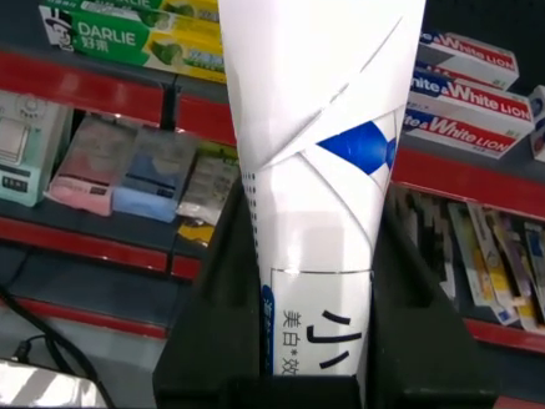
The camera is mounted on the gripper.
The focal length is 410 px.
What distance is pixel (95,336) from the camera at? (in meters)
around 1.075 meters
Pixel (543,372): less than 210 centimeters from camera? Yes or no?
yes
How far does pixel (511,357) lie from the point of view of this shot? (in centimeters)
around 117.4 centimeters
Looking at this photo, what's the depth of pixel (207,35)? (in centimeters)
around 37.7 centimeters
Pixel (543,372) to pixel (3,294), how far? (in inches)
around 57.9 inches
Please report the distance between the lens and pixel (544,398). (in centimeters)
around 113.4 centimeters
